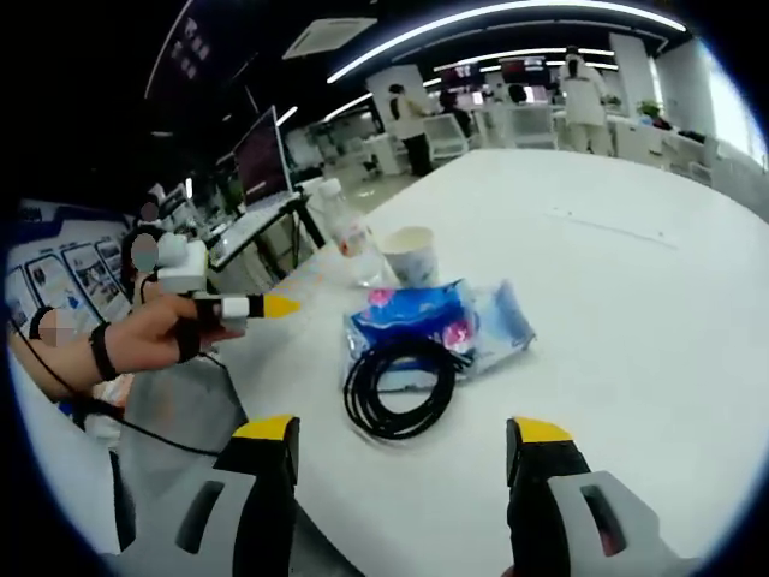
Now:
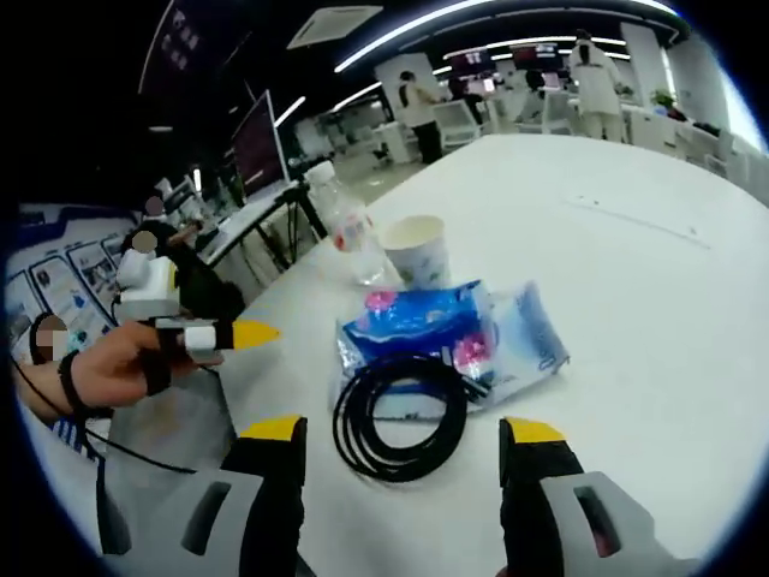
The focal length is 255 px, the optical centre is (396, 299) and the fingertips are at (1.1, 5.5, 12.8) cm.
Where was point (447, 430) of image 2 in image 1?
[438, 396]
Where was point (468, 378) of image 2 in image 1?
[454, 352]
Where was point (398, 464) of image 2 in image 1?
[398, 426]
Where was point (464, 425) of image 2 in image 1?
[452, 391]
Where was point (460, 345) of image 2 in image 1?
[448, 330]
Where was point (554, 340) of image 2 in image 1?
[523, 323]
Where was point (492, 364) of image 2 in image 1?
[473, 343]
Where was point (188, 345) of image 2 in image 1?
[225, 313]
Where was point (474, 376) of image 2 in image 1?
[459, 351]
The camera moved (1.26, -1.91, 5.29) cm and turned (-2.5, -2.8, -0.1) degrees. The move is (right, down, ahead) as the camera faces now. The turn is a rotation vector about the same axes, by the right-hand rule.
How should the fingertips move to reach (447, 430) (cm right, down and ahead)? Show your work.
In image 1: (438, 396)
Lens distortion: too large to triangulate
Depth by eye ≈ 16.2 cm
Right of the camera ≈ 3.7 cm
Down from the camera ≈ 9.3 cm
From the fingertips = (right, down, depth) − fingertips = (3.7, 9.3, 16.2) − (1.1, 5.5, 12.8) = (2.6, 3.8, 3.4) cm
Is that point where the fingertips would close? no
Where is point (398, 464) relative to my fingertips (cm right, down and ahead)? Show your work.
In image 1: (398, 426)
Lens distortion: too large to triangulate
Depth by eye ≈ 16.8 cm
Right of the camera ≈ 0.2 cm
Down from the camera ≈ 12.8 cm
From the fingertips = (right, down, depth) − fingertips = (0.2, 12.8, 16.8) − (1.1, 5.5, 12.8) = (-0.9, 7.3, 4.0) cm
Is that point where the fingertips would close? no
